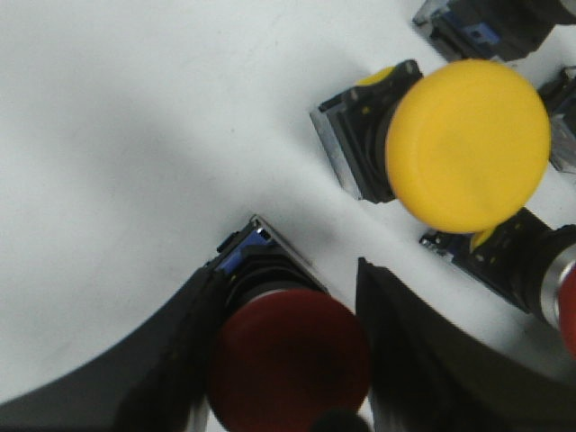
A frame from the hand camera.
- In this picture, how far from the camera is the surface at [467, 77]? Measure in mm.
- Roughly 94 mm.
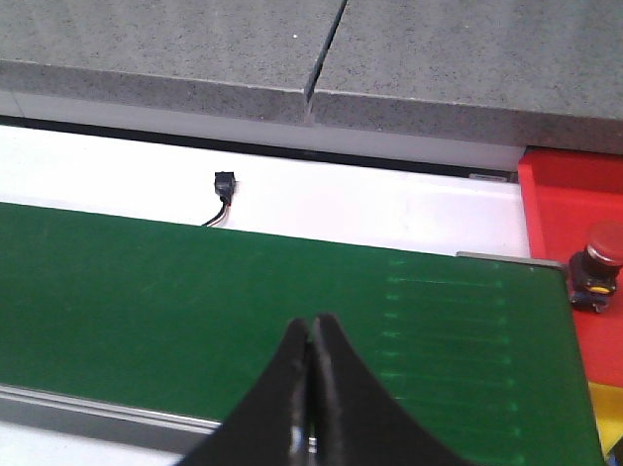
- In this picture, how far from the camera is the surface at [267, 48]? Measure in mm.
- Roughly 528 mm.
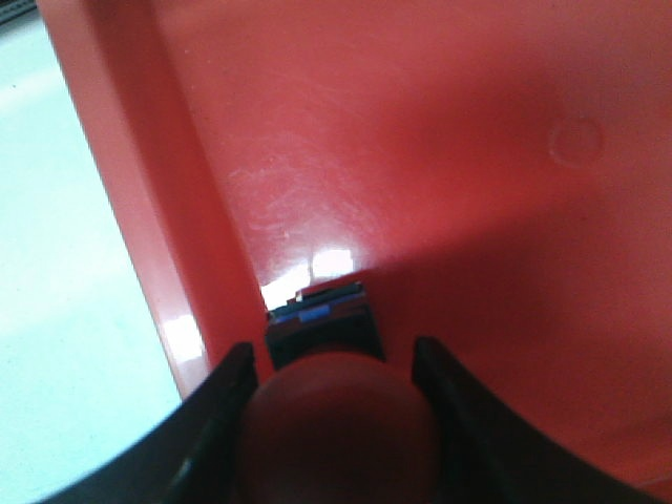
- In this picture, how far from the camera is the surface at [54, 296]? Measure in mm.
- Roughly 184 mm.
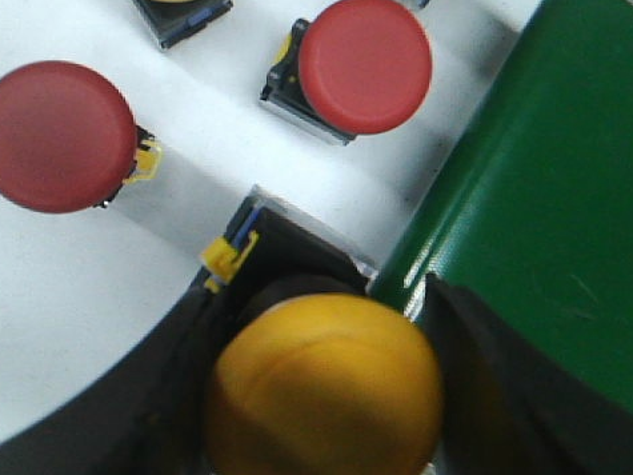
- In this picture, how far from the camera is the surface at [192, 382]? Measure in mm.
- Roughly 101 mm.
